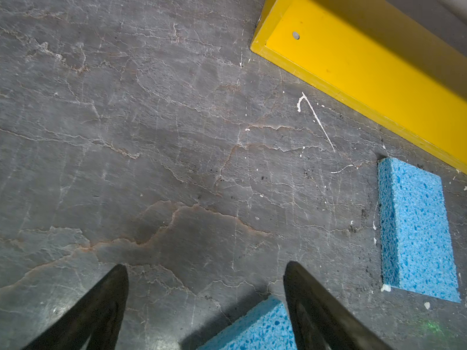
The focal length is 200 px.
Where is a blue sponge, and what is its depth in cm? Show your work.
Location: (418, 260)
Edges: (415, 167), (421, 293)
Span in the image = √((421 - 415)² + (293 - 167)²) = 126 px
Actual span ≈ 11.8 cm
Depth = focal length × actual span / span in the image = 200 × 11.8 / 126 = 18.7 cm
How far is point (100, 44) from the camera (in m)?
0.169
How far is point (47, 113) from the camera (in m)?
0.144
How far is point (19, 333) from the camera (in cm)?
11.2
